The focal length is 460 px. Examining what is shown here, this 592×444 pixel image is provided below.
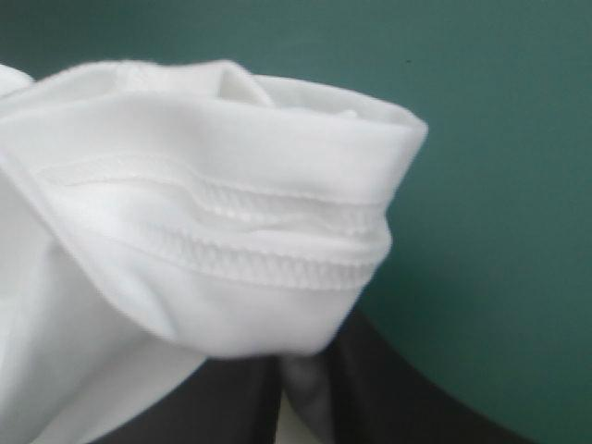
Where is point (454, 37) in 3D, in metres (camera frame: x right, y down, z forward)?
(0.062, -0.063, 0.177)

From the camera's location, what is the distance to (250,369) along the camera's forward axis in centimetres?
8.0

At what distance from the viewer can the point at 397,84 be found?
0.180 metres

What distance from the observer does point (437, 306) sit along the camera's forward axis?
0.177m

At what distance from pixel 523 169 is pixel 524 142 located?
10mm

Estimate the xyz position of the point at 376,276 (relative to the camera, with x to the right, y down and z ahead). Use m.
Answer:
(0.032, 0.030, 0.180)

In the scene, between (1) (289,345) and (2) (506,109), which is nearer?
(1) (289,345)

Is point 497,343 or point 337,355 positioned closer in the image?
point 337,355

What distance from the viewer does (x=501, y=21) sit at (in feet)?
0.576

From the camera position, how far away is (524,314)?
0.569 feet

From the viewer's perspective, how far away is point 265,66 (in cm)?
18.5

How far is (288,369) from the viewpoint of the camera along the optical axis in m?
0.109

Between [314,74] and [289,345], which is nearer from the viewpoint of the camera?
[289,345]

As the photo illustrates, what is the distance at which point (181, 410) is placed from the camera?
0.221ft

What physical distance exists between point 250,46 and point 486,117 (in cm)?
9.7

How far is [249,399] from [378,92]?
0.138 meters

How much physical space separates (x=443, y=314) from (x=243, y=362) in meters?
0.116
